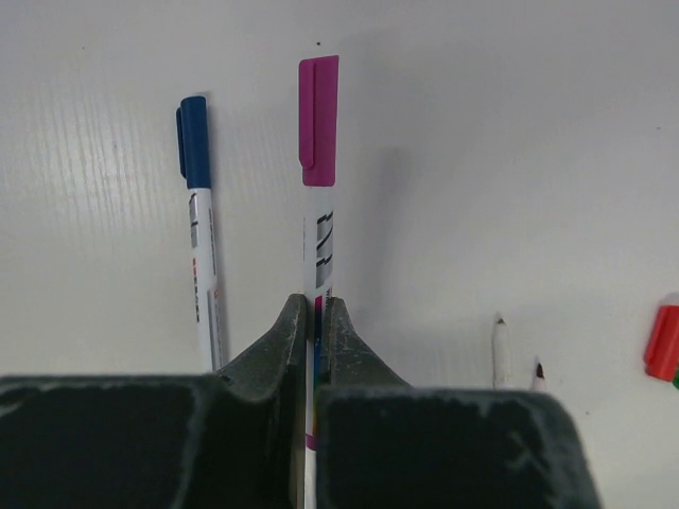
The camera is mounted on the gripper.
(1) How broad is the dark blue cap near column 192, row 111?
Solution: about 0.5 in
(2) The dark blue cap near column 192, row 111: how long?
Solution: about 1.6 in
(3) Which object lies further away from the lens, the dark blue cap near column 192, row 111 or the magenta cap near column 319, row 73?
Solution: the dark blue cap
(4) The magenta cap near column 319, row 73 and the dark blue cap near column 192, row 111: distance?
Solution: about 3.4 in
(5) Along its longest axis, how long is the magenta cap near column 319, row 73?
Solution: about 1.5 in
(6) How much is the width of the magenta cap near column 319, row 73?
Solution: about 0.4 in
